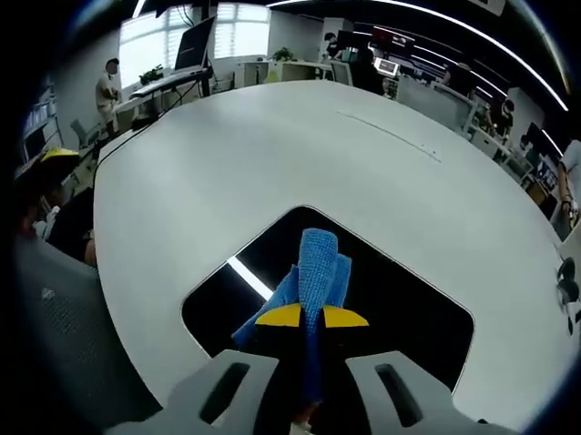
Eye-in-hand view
### The spot at 367,181 is how far from the camera?
(A) 9.3 inches
(B) 18.4 inches
A

### If I'm looking through this camera, how far away is the spot at 290,167?
(A) 6.2 inches
(B) 14.9 inches
(C) 9.6 inches
(D) 4.0 inches
C

### Depth to the spot at 207,176, please.
(A) 5.0 inches
(B) 16.4 inches
(C) 9.0 inches
C

### So how far away from us is the spot at 293,305 in this picture?
(A) 10.3 inches
(B) 2.5 inches
(C) 4.0 inches
(D) 6.4 inches
C

### For this image, determine the depth of the spot at 358,63.
(A) 121.6 inches
(B) 266.7 inches
(C) 55.4 inches
C

### how about the spot at 310,343, is it farther than 2 inches from the camera
(A) Yes
(B) No
A

### dist the spot at 367,181 to the spot at 407,266?
(A) 5.0 inches
(B) 3.1 inches
A

